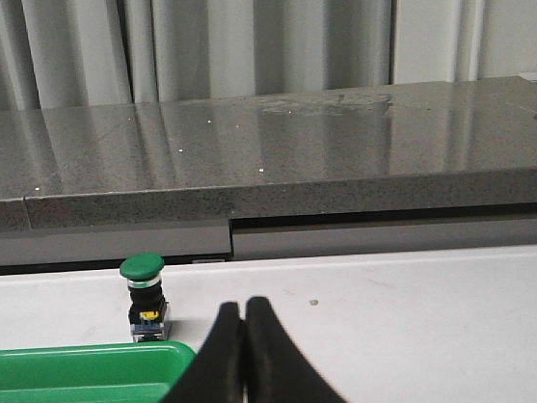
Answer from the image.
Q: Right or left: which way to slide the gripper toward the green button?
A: Left
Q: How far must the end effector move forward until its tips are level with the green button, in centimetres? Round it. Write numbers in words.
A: Twenty-seven centimetres
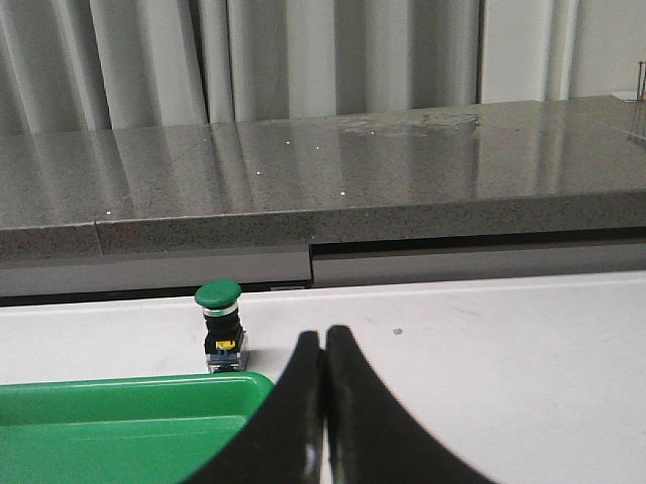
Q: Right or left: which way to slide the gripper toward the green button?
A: Left
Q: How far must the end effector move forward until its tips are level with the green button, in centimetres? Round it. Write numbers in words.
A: Twenty-seven centimetres
